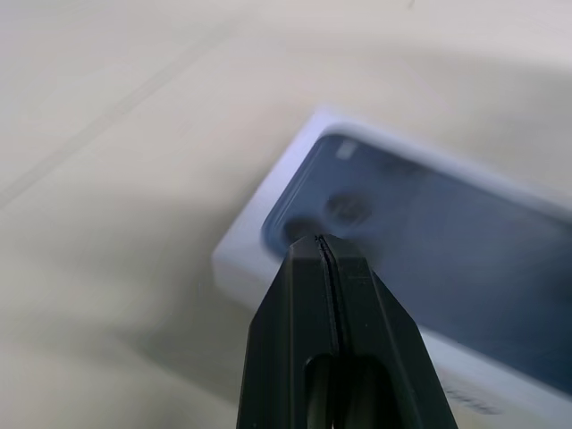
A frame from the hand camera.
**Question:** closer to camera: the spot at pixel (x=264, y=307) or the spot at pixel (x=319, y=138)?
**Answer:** Closer: the spot at pixel (x=264, y=307)

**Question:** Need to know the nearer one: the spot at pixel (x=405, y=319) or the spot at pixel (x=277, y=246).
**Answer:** Closer: the spot at pixel (x=405, y=319)

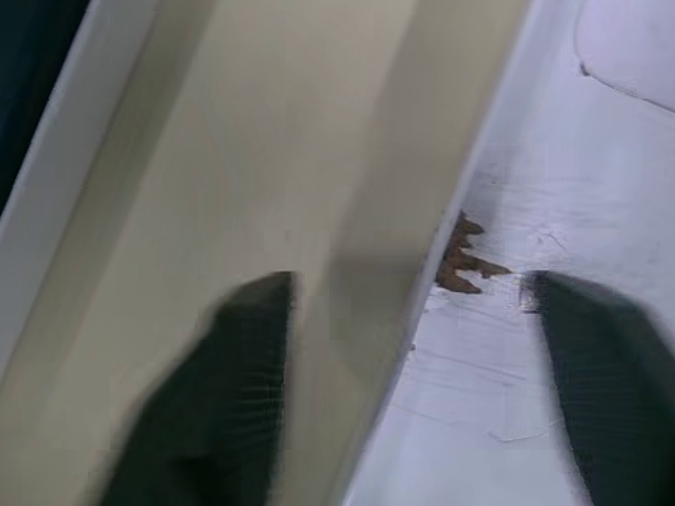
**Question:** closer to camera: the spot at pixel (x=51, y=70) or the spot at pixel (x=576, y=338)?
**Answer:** Closer: the spot at pixel (x=576, y=338)

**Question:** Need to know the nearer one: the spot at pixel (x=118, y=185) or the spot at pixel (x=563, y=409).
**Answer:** Closer: the spot at pixel (x=563, y=409)

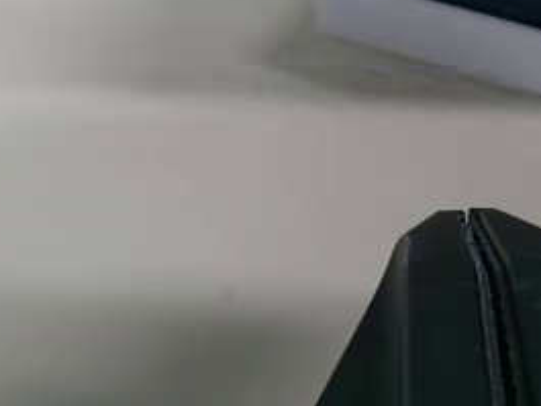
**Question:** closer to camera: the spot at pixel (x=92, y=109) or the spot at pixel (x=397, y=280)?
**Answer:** Closer: the spot at pixel (x=397, y=280)

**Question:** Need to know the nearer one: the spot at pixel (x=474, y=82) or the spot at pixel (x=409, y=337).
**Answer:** Closer: the spot at pixel (x=409, y=337)

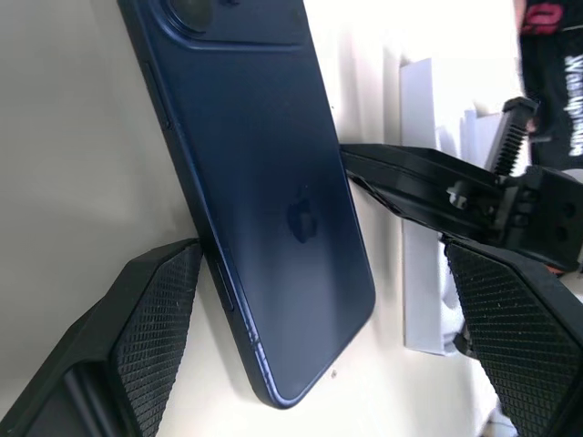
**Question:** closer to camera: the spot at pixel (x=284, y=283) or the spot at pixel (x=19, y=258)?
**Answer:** Closer: the spot at pixel (x=19, y=258)

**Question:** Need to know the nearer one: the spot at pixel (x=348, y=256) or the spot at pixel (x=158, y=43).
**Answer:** Closer: the spot at pixel (x=158, y=43)

